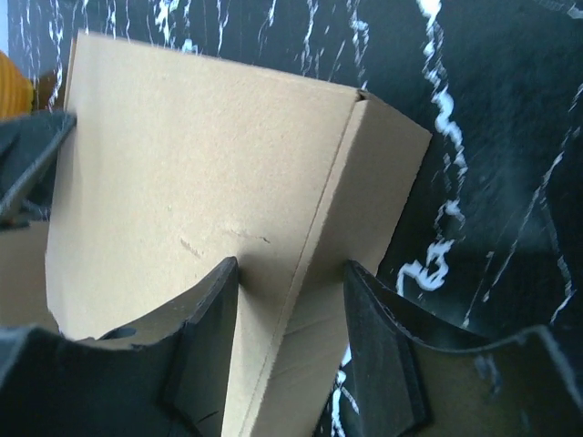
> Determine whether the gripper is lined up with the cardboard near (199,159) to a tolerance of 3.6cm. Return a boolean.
false
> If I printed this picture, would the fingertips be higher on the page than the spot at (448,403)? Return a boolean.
true
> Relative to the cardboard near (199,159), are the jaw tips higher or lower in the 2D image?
lower
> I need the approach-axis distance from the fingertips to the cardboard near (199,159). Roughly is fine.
4cm
